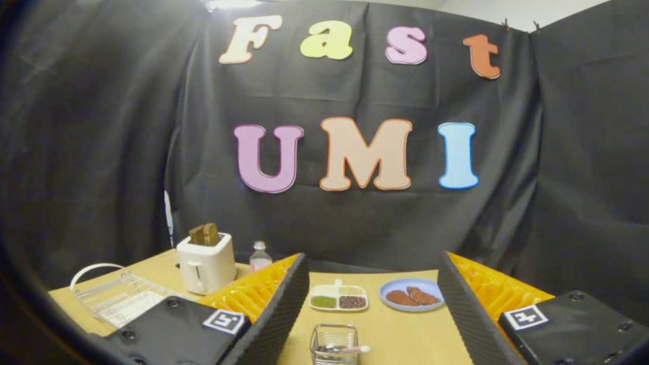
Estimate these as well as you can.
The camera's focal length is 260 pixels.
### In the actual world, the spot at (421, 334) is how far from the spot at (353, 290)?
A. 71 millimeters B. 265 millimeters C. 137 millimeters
B

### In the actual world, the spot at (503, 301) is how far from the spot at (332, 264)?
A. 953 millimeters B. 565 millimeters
A

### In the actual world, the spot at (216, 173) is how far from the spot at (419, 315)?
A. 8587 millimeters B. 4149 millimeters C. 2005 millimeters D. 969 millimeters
D

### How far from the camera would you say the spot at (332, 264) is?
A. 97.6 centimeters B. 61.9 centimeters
A

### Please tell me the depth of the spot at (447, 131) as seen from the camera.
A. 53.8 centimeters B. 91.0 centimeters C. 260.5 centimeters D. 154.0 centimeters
B

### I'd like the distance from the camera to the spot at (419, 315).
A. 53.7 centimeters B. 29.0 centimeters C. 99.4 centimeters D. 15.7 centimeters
A

